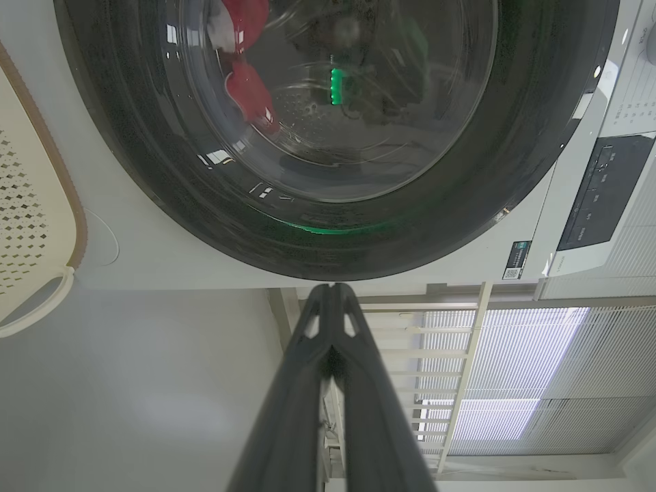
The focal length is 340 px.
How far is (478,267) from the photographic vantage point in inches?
17.69

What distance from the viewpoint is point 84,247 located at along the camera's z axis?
406 millimetres

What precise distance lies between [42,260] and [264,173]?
0.918 ft

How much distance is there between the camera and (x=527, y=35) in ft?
0.89

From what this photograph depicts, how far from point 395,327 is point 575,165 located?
1413mm

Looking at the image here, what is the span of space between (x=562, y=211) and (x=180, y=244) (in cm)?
49.1

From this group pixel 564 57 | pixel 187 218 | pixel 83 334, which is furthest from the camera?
pixel 83 334

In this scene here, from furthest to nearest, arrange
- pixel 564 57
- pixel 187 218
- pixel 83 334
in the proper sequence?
pixel 83 334
pixel 187 218
pixel 564 57

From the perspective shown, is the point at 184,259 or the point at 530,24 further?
the point at 184,259

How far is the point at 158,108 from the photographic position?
1.098ft

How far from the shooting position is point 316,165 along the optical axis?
0.44 meters

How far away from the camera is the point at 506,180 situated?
1.076 feet

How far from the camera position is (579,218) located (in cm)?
38.9

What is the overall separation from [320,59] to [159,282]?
39.5 cm

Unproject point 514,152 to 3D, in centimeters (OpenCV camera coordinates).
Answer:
(17.7, -8.9, 31.3)

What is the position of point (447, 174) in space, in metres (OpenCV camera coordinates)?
(0.129, -0.077, 0.359)

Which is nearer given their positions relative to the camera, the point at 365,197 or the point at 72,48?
the point at 72,48

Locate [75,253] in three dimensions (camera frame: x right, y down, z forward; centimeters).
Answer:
(-30.2, 1.0, 39.4)

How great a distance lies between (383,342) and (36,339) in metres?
1.45

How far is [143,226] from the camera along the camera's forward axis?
18.01 inches

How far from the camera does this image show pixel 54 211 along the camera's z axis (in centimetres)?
39.8

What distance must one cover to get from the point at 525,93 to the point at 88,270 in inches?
24.24

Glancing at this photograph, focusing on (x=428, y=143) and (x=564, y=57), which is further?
(x=428, y=143)
